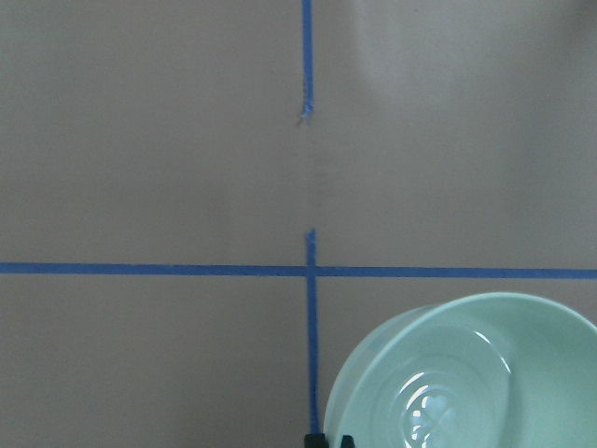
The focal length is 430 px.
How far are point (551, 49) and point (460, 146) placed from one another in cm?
15.9

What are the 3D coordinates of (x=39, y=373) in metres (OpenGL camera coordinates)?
(-0.229, -0.130, -0.382)

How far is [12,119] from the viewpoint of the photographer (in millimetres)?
413

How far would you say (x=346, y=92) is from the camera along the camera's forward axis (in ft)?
1.466

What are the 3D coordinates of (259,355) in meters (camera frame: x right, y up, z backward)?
(-0.036, -0.119, -0.401)

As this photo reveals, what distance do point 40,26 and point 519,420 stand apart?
0.517 m

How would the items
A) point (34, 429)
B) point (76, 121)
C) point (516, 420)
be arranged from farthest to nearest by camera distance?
point (76, 121)
point (34, 429)
point (516, 420)

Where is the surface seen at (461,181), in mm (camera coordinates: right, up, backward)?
(166, 46, -444)

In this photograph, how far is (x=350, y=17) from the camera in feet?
1.508

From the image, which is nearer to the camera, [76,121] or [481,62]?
[76,121]

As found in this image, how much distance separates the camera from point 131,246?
0.406 metres

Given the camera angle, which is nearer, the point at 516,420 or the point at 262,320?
the point at 516,420

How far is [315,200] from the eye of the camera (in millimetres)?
428

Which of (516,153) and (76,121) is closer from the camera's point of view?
(76,121)

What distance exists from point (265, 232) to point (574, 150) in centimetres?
33.9

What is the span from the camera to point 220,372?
0.396 meters

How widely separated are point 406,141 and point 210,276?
0.238 m

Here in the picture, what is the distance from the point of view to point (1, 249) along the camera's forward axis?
1.296ft

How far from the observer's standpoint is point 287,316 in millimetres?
409

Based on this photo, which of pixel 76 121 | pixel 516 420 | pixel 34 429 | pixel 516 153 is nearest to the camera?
pixel 516 420

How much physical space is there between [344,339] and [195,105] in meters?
0.270

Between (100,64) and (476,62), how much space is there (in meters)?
0.388

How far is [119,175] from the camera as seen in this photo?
41.5 centimetres
